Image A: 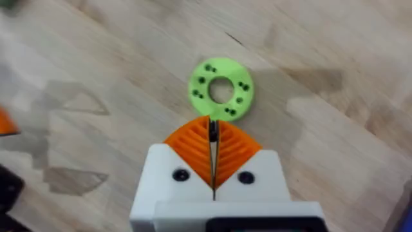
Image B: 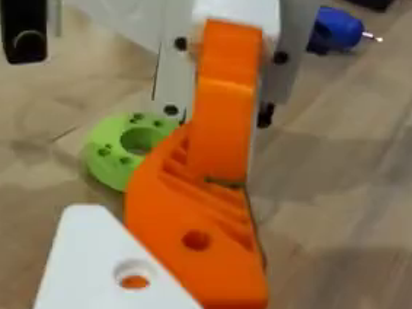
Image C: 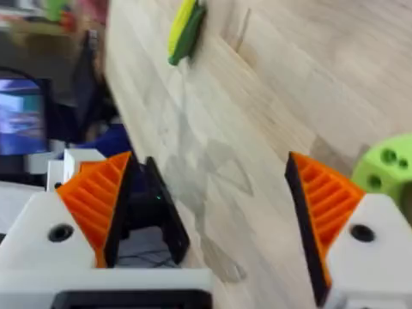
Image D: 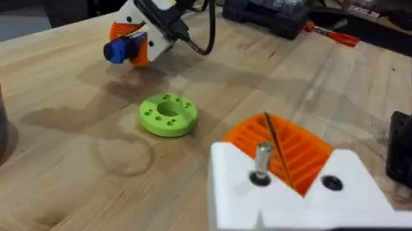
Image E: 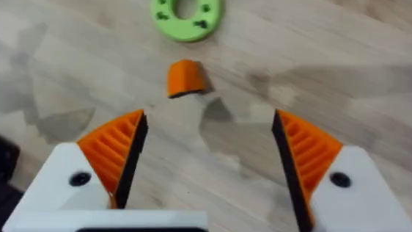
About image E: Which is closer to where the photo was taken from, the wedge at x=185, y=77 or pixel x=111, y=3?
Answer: wedge at x=185, y=77
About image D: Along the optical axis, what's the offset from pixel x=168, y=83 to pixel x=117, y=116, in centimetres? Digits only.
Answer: -9.6
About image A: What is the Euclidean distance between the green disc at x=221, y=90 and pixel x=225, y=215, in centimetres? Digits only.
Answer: 25.0
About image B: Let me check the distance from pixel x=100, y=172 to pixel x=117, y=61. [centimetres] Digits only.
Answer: 19.3
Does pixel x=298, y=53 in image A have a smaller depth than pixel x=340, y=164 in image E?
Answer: No
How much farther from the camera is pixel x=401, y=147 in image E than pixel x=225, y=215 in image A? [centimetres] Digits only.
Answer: 20.8
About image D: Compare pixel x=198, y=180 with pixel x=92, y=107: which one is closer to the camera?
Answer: pixel x=198, y=180
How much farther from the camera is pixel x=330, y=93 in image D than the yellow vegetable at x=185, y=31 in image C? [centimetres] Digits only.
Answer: 18.9
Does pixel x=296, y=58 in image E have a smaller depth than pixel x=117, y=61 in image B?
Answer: Yes
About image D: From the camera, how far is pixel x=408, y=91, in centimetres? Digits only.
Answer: 65.1
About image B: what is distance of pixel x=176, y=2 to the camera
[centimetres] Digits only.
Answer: 23.2
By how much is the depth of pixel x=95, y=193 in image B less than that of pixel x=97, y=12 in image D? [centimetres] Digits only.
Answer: 186.6
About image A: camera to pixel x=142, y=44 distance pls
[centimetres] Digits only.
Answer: 34.7
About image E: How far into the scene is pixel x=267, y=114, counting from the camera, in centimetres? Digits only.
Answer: 34.5
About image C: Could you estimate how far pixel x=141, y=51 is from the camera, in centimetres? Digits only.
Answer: 62.7
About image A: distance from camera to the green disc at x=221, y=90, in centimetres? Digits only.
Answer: 34.1
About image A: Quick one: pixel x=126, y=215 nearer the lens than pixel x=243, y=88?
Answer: No
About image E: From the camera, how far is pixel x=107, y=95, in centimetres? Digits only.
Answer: 39.6
